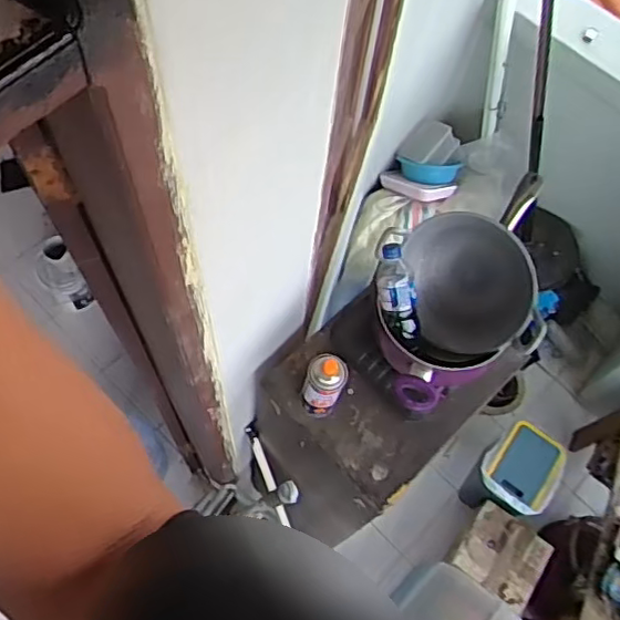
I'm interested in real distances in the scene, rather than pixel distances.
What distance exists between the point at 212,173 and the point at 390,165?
148.2 centimetres

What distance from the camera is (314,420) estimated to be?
1.290 m

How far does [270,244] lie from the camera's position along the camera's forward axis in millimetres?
1130

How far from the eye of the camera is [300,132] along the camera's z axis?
896 millimetres

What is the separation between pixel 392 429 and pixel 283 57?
0.760 meters

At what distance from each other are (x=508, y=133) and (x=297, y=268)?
149.9cm

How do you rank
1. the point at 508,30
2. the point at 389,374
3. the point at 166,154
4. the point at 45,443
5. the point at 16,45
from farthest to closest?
1. the point at 508,30
2. the point at 389,374
3. the point at 166,154
4. the point at 16,45
5. the point at 45,443

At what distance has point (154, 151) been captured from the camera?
54.6 cm

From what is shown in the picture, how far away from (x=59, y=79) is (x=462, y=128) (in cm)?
232.5

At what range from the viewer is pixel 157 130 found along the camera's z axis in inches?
20.96

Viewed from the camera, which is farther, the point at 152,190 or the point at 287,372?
the point at 287,372

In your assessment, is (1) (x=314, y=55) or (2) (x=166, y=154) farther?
(1) (x=314, y=55)

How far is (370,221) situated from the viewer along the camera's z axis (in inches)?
91.88

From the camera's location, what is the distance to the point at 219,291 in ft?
4.168

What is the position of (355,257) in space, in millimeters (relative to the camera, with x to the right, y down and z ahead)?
(165, -189, 2396)

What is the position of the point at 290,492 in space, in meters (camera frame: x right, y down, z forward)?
(-0.031, 0.286, 1.053)

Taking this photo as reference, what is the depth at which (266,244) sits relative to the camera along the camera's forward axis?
3.721ft

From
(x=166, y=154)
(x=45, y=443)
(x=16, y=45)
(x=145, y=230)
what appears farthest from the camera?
(x=145, y=230)

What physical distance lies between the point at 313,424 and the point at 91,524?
3.443 ft

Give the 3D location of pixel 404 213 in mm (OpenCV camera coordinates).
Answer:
(328, -336, 2305)

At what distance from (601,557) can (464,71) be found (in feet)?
6.347

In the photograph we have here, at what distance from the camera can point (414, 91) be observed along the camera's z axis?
2.225 meters
